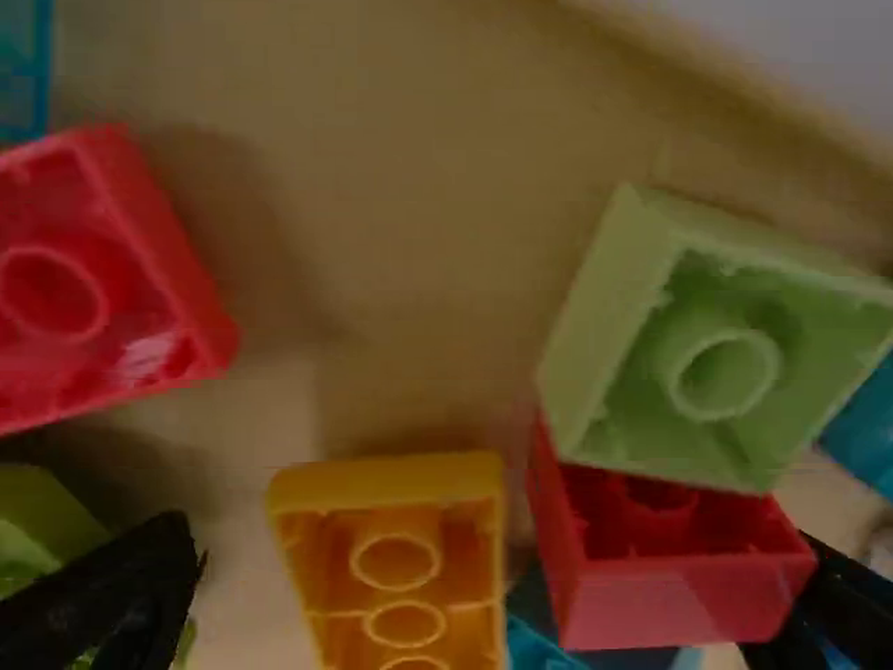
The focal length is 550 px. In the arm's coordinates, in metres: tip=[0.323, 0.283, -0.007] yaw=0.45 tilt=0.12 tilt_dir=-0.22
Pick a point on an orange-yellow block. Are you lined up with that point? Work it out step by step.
Orange-yellow block: pixel (392, 540)
Spot straight below the gripper: (461, 538)
Error right in the picture ≈ -0.013 m
Error up in the picture ≈ 0.004 m
Picture right, in the arm's axes = (cos(yaw), sin(yaw)) = (cos(0.45), sin(0.45)) = (0.900, 0.435)
Picture up, in the arm's axes = (-sin(yaw), cos(yaw)) = (-0.435, 0.900)
Move = error right × picture right + error up × picture up = -0.013 × (0.900, 0.435) + 0.004 × (-0.435, 0.900) = (-0.013, -0.002) m
New position = tip + move = (0.323, 0.283) + (-0.013, -0.002) = (0.310, 0.281) m
Distance to move = √((-0.013)² + (-0.002)²) = 0.013 m
Lined up (within 0.02 m)? 0.013 < 0.02, so yes
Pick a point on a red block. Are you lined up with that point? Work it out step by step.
Red block: pixel (656, 564)
Spot straight below the gripper: (461, 538)
Error right in the picture ≈ 0.023 m
Error up in the picture ≈ 0.016 m (measured parallel to the ground, though from here the point appears below the landing spot)
Picture right, in the arm's axes = (cos(yaw), sin(yaw)) = (cos(0.45), sin(0.45)) = (0.900, 0.435)
Picture up, in the arm's axes = (-sin(yaw), cos(yaw)) = (-0.435, 0.900)
Move = error right × picture right + error up × picture up = 0.023 × (0.900, 0.435) + 0.016 × (-0.435, 0.900) = (0.014, 0.024) m
New position = tip + move = (0.323, 0.283) + (0.014, 0.024) = (0.337, 0.307) m
Distance to move = √(0.014² + 0.024²) = 0.028 m
Lined up (within 0.02 m)? 0.028 ≥ 0.02, so no
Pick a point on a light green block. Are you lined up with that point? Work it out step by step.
Light green block: pixel (715, 335)
Spot straight below the gripper: (461, 538)
Error right in the picture ≈ 0.029 m
Error up in the picture ≈ 0.045 m
Picture right, in the arm's axes = (cos(yaw), sin(yaw)) = (cos(0.45), sin(0.45)) = (0.900, 0.435)
Picture up, in the arm's axes = (-sin(yaw), cos(yaw)) = (-0.435, 0.900)
Move = error right × picture right + error up × picture up = 0.029 × (0.900, 0.435) + 0.045 × (-0.435, 0.900) = (0.007, 0.053) m
New position = tip + move = (0.323, 0.283) + (0.007, 0.053) = (0.330, 0.336) m
Distance to move = √(0.007² + 0.053²) = 0.053 m
Lined up (within 0.02 m)? 0.053 ≥ 0.02, so no
